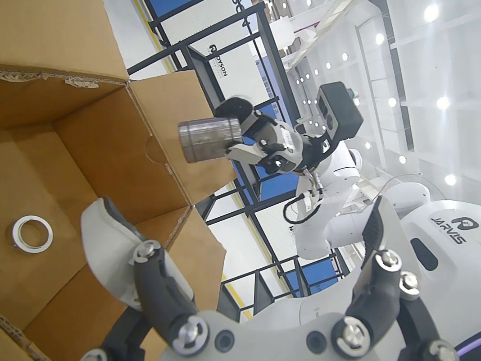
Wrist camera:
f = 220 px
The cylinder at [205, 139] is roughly five centimetres across.
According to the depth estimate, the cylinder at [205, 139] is twenty-five centimetres from the camera.
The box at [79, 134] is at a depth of thirty-five centimetres.
